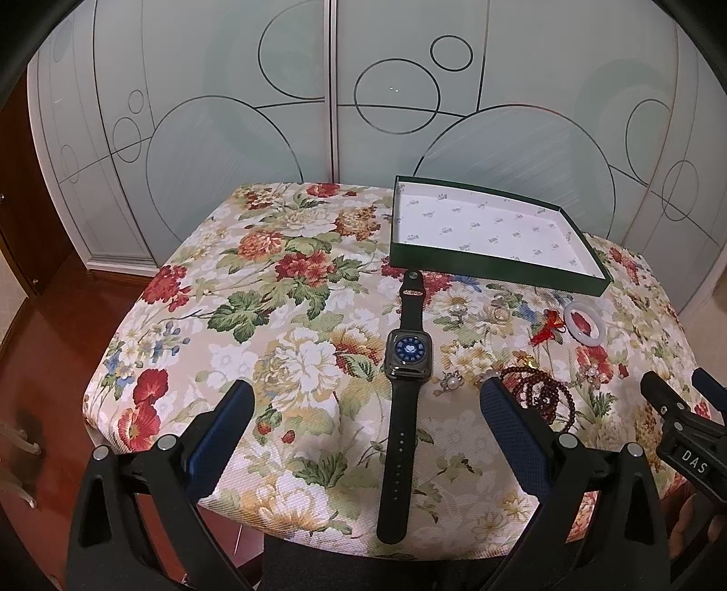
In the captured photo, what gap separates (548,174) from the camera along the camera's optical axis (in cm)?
42.1

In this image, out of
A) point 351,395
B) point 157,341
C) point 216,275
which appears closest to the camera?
point 351,395

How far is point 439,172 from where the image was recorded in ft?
1.569

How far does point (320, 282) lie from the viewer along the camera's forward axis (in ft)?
1.016

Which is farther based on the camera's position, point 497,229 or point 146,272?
point 146,272

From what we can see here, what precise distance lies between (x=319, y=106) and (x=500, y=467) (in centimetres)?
58.1

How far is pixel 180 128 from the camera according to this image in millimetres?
441

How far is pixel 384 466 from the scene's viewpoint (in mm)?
182

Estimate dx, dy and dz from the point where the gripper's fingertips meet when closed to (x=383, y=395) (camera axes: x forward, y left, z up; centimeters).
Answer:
(9.3, -1.4, -4.1)

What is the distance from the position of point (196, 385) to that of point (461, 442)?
0.240 m

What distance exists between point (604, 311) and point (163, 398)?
550 millimetres

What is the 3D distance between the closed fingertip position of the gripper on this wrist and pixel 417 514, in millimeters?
125

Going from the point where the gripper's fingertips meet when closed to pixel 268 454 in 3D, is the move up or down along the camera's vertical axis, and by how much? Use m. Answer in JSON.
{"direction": "down", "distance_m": 0.081}

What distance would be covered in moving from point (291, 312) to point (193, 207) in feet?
1.895

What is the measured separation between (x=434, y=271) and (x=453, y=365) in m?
0.126

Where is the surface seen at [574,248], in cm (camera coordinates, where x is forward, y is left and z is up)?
(37.8, -36.1, 9.7)

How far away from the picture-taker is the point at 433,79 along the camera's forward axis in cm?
34.6

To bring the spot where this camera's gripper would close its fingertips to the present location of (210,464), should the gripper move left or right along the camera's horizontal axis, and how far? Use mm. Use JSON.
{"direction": "left", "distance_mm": 49}

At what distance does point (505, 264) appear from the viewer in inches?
11.76

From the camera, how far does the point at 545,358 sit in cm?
24.5

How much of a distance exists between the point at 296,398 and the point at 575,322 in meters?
0.332

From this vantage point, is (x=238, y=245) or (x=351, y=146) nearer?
(x=238, y=245)

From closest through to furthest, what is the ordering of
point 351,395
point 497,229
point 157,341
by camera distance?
1. point 351,395
2. point 157,341
3. point 497,229

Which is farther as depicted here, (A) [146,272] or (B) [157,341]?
(A) [146,272]

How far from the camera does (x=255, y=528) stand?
146mm

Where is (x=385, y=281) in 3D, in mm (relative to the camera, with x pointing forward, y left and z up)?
(313, -21, 26)

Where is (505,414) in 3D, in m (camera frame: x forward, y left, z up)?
(0.087, -0.051, -0.040)
